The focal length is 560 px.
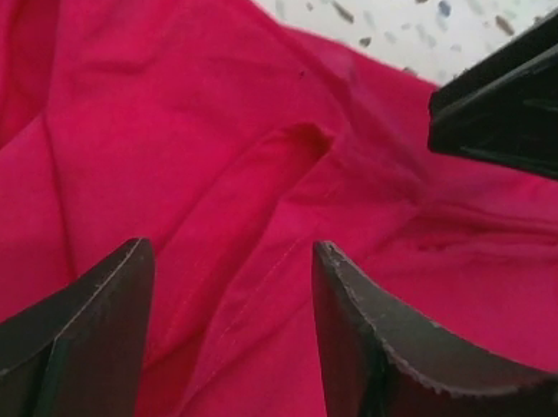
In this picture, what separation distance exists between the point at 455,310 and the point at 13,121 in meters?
0.223

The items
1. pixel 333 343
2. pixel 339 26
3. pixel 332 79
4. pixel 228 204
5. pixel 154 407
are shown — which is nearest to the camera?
pixel 333 343

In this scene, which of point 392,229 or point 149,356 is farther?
point 392,229

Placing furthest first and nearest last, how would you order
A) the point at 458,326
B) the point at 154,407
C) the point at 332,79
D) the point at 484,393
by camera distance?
1. the point at 458,326
2. the point at 332,79
3. the point at 154,407
4. the point at 484,393

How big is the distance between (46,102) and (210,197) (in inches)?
2.81

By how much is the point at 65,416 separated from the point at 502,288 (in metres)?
0.282

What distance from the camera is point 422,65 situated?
36.0 centimetres

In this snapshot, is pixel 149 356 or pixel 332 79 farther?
pixel 332 79

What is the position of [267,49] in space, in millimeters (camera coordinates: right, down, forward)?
(-5, -71, 246)

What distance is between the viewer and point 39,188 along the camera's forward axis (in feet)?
0.618

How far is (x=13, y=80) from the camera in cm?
20.5

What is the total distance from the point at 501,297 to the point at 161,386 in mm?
202

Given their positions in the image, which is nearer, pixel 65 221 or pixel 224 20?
pixel 65 221

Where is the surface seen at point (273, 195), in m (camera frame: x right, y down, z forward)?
(-0.003, -0.006, 0.240)

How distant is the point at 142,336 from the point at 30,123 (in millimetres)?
101

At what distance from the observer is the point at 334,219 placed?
0.249 meters

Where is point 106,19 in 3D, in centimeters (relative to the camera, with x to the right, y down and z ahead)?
(-6.5, -7.2, 20.5)

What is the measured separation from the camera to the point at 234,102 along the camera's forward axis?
243 millimetres

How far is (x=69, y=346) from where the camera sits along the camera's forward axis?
3.22 inches

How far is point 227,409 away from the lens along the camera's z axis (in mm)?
206

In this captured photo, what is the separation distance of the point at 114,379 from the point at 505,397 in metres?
0.082

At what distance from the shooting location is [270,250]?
228 millimetres

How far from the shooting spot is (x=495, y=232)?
32.2 centimetres
